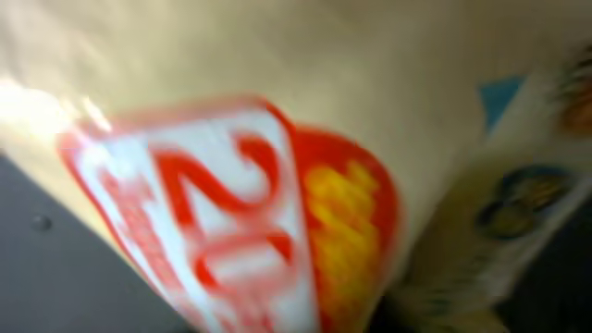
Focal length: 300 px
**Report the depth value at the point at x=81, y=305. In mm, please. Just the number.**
110

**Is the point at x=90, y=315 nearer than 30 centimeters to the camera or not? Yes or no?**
Yes

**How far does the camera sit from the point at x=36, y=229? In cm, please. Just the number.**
10.1

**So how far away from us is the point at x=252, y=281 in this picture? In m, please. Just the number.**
0.060

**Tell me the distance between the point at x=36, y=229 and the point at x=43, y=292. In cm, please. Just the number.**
2.6

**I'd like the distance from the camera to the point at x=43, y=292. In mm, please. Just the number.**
108

